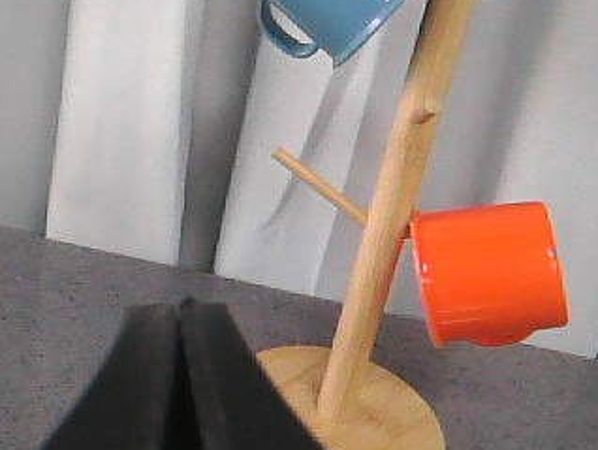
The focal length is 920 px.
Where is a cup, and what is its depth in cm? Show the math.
Pixel: (491, 283)
Edges: (478, 207), (501, 344)
Apparent size = √((501 - 478)² + (344 - 207)²) = 139 px
Real size ≈ 7.3 cm
Depth = focal length × real size / apparent size = 920 × 7.3 / 139 = 48.3 cm
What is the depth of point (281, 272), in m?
0.695
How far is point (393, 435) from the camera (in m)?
0.544
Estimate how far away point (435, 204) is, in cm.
66.9
